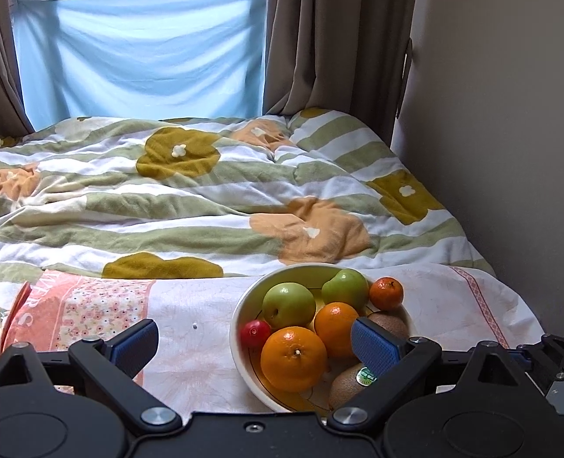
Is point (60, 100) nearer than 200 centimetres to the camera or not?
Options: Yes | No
Yes
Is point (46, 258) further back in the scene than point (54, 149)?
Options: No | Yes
No
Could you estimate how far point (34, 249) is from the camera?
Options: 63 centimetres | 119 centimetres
63 centimetres
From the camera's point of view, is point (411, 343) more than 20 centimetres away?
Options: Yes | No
No
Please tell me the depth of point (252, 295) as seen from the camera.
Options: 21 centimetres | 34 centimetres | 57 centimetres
34 centimetres
